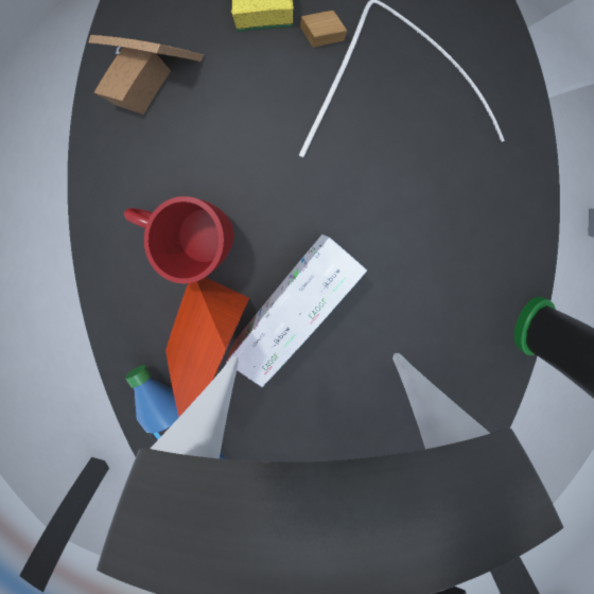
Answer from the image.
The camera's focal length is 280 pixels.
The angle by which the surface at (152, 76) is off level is 90°.
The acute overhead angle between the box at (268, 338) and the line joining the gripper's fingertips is 50°.
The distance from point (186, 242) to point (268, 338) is 13.3 cm.
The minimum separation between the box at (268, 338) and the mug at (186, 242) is 5.9 cm.
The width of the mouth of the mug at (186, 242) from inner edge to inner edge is 6.4 cm.
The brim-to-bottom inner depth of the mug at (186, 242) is 6.3 cm.
